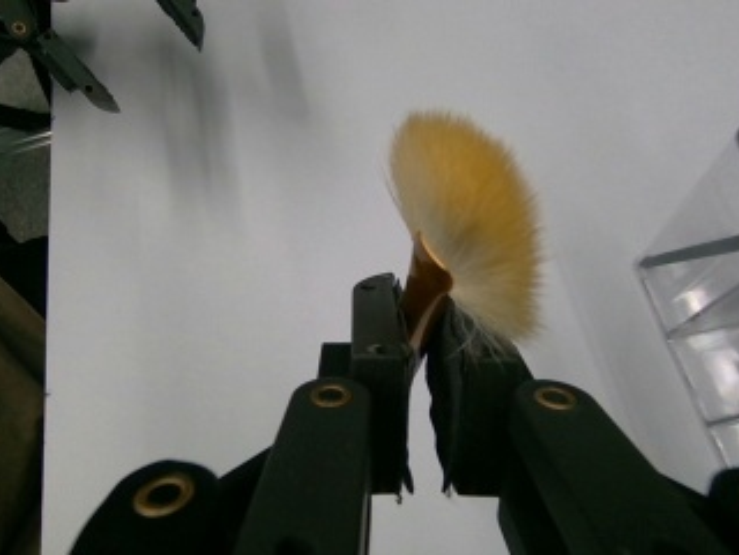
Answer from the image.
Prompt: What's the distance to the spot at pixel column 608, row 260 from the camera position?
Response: around 259 millimeters

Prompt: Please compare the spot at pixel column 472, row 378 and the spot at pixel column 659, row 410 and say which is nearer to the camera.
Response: the spot at pixel column 472, row 378

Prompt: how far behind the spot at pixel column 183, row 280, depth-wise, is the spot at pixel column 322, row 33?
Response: around 60 millimeters

